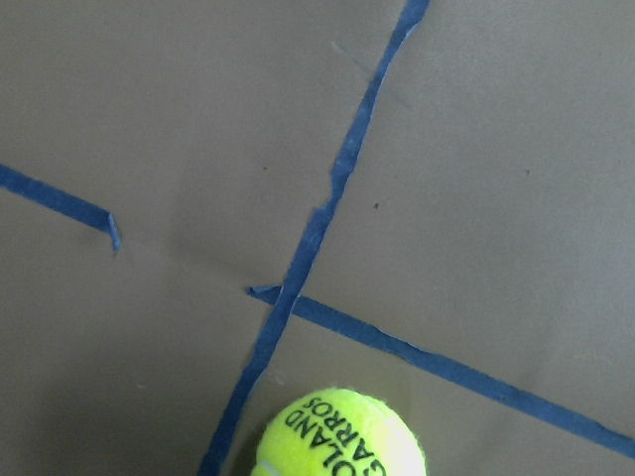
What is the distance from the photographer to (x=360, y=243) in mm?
218

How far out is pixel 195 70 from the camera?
215 mm

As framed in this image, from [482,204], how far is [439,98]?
0.179ft

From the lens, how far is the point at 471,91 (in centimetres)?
21.8

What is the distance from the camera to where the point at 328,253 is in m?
0.217

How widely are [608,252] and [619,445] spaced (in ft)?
0.310

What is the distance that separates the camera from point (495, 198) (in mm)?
219

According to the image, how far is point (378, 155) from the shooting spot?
21.8 cm

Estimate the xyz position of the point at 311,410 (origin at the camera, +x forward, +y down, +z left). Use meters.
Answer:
(0.178, 0.067, 0.003)

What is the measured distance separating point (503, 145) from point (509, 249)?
5.0cm

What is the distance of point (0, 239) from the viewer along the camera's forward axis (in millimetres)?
214

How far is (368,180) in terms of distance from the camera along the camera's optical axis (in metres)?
0.218

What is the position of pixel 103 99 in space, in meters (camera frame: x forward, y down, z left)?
(0.214, -0.064, 0.101)

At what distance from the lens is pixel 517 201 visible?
22.0 centimetres

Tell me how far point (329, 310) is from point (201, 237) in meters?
0.070

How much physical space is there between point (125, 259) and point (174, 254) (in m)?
0.023

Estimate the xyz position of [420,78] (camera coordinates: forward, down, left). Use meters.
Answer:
(0.218, -0.075, -0.048)

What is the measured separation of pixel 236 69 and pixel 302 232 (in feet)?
0.271
